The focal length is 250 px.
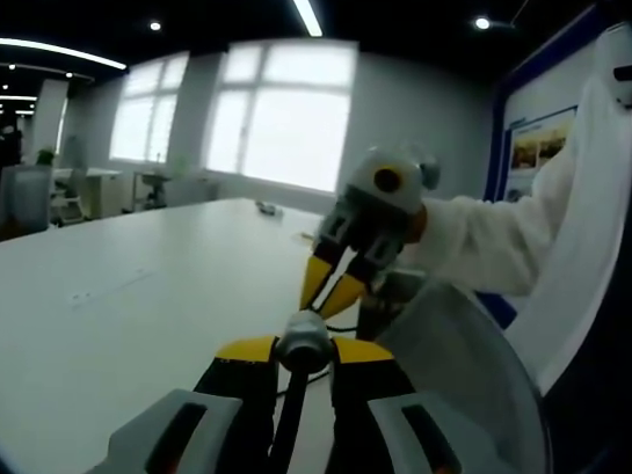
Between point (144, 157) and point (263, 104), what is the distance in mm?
2043

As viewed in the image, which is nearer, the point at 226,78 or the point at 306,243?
the point at 306,243

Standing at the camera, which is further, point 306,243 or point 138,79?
point 138,79

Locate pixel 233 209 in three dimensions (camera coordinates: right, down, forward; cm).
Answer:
(-57.7, -19.4, 165.2)

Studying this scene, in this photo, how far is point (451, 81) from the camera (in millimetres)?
1953

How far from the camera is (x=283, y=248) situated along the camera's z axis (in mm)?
1070

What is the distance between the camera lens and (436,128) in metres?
2.119

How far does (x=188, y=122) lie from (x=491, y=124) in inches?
143.55

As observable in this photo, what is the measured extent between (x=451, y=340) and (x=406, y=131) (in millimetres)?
2371

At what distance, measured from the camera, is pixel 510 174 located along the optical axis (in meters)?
1.609

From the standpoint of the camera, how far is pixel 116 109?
9.120ft

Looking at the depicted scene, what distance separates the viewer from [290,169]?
2564 millimetres

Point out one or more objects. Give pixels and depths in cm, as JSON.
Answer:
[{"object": "gland", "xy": [306, 338], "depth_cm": 8.9}]

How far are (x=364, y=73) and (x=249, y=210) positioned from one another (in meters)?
1.869

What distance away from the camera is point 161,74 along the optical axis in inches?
99.97

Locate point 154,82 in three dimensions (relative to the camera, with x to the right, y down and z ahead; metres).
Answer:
(-2.427, -2.332, 2.584)

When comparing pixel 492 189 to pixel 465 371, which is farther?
pixel 492 189

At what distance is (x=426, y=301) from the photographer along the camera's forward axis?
0.382m
